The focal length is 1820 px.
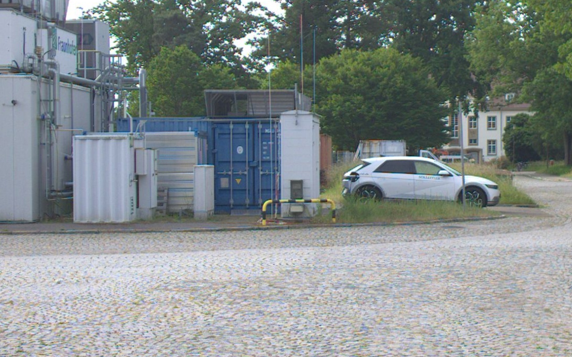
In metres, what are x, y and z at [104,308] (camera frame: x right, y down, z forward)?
(-1.89, 1.34, 18.89)

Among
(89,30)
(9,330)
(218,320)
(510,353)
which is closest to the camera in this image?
(510,353)

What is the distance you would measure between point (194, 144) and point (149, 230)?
5615 mm

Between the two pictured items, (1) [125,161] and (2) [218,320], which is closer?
(2) [218,320]

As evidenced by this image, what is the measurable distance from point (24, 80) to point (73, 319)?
25.9m

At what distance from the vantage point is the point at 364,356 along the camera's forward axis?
47.7ft

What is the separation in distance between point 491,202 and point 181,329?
32774 mm

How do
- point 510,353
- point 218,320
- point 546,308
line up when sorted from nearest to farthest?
point 510,353 → point 218,320 → point 546,308

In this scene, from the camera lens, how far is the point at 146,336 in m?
16.1

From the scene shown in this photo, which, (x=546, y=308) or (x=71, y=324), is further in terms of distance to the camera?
(x=546, y=308)

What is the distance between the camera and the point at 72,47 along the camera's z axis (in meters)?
46.3

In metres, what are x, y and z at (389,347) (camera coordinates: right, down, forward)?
(0.87, 1.40, 15.20)

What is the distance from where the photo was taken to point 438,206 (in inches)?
1880

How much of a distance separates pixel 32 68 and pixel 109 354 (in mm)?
29263

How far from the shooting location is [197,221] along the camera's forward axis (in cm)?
4345

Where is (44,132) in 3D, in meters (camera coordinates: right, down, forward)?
(-5.69, -1.08, 42.80)

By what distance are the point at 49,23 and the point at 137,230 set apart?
699 centimetres

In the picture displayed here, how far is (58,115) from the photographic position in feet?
143

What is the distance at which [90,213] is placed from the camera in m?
42.6

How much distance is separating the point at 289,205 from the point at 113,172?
7.07m

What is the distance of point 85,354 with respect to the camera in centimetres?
1445

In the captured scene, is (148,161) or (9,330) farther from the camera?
(148,161)

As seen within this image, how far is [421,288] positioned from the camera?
74.4ft
